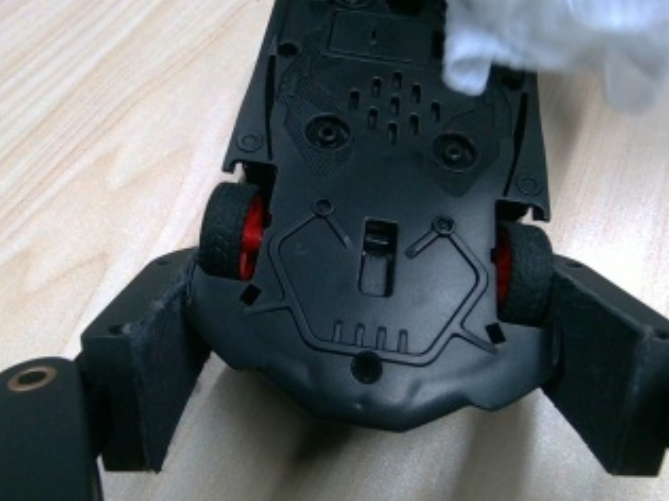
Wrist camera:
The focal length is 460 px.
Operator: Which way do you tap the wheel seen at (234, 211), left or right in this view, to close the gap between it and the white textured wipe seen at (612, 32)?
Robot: Right.
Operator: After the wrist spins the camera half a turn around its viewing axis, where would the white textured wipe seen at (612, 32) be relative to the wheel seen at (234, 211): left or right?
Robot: Left.
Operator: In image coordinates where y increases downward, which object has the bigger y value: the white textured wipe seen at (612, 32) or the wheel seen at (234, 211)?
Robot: The wheel.
